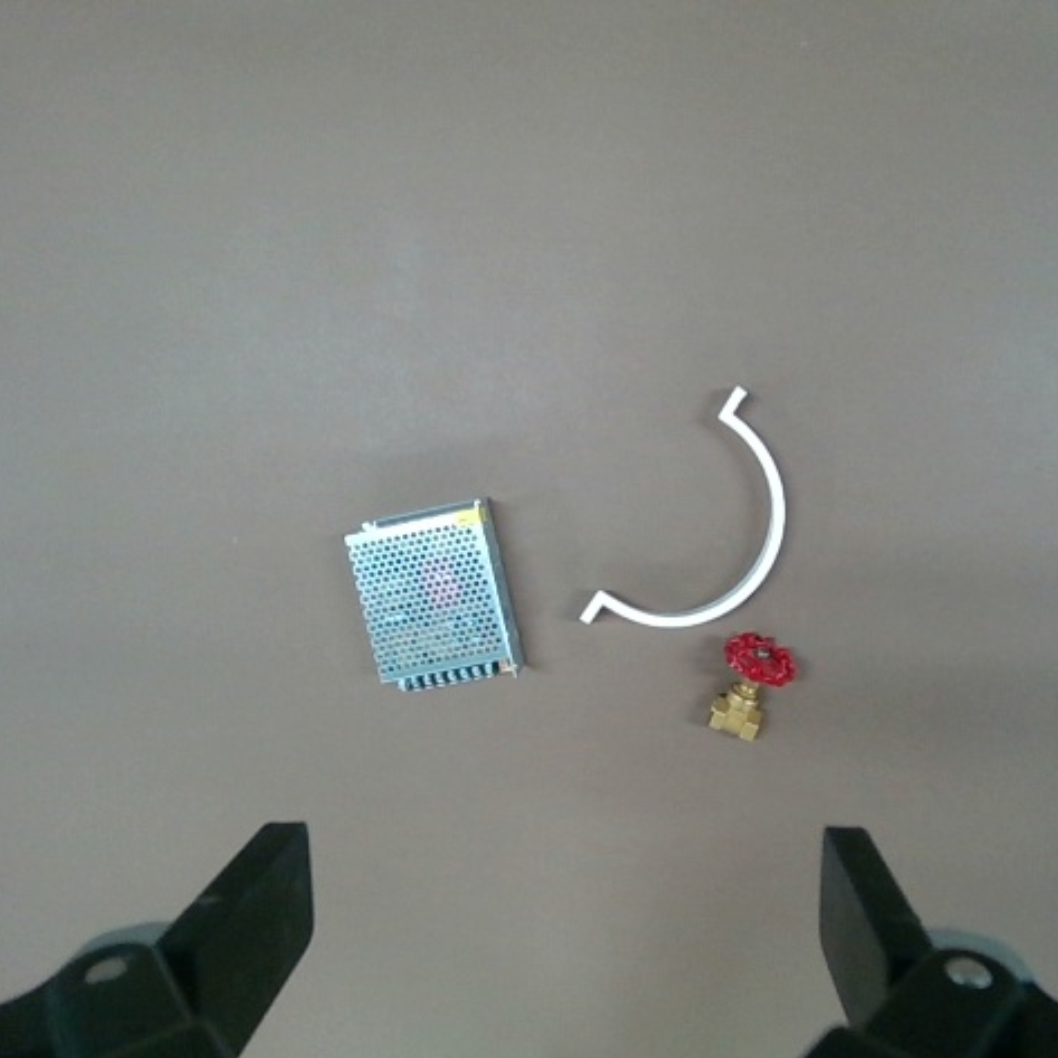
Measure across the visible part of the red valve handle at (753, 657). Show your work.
Actual size: about 5.1 cm
Opposite edges: (724, 649), (795, 669)
Apparent size = sqrt((795 - 724)^2 + (669 - 649)^2) = 74 px
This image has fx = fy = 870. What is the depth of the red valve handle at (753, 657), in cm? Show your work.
Depth = focal length * actual size / apparent size = 870 * 5.1 / 74 = 60.0 cm
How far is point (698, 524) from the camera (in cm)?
63.1
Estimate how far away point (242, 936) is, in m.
0.124
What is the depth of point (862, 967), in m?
0.126
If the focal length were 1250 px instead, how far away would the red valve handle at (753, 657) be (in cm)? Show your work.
Depth = focal length * actual size / apparent size = 1250 * 5.1 / 74 = 86.1 cm
